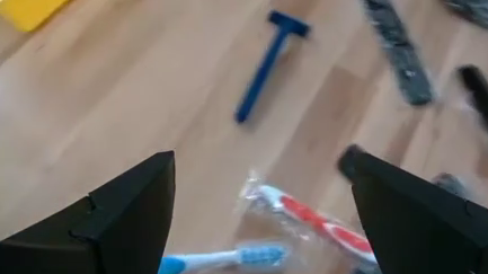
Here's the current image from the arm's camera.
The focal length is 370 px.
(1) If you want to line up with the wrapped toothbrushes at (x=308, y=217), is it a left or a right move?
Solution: Right
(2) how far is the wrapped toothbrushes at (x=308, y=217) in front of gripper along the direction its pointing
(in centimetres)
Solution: 12.5 centimeters
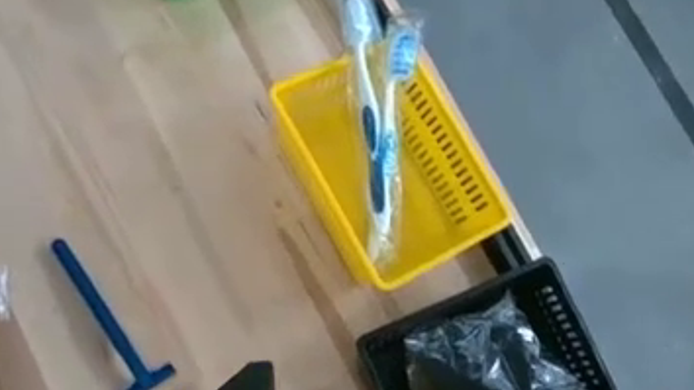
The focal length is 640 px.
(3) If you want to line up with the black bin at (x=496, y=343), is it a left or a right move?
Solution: Right
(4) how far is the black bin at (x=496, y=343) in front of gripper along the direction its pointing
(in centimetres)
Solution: 28.0 centimeters
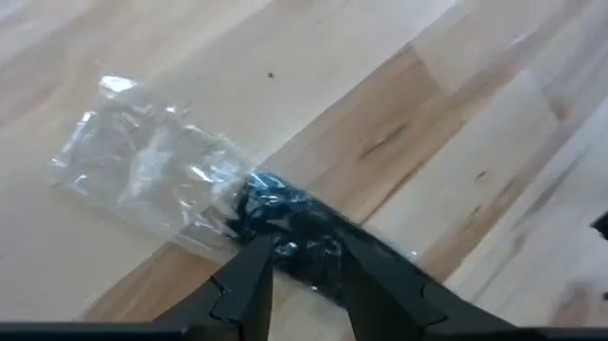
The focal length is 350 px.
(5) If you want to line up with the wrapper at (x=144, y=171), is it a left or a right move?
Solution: Left
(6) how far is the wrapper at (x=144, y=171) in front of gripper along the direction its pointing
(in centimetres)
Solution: 1.2 centimeters
